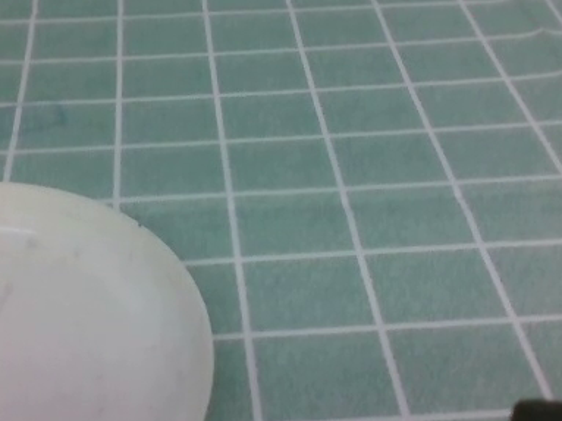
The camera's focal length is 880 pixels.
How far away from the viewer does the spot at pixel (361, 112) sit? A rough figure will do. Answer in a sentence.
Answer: Measured from the camera, the spot at pixel (361, 112) is 43 cm away.
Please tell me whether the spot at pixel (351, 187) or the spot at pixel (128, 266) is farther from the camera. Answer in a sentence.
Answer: Checking the spot at pixel (351, 187) against the spot at pixel (128, 266), the farther from the camera turns out to be the spot at pixel (351, 187).
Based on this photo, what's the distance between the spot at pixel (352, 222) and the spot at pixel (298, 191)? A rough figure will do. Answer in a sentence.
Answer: In the real scene, the spot at pixel (352, 222) and the spot at pixel (298, 191) are separated by 3 cm, point to point.
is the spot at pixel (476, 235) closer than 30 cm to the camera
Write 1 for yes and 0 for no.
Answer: 0
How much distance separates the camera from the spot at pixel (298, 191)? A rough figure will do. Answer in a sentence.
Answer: In this image, the depth of the spot at pixel (298, 191) is roughly 38 cm.
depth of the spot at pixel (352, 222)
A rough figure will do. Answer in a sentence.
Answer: The spot at pixel (352, 222) lies at roughly 37 cm from the camera.
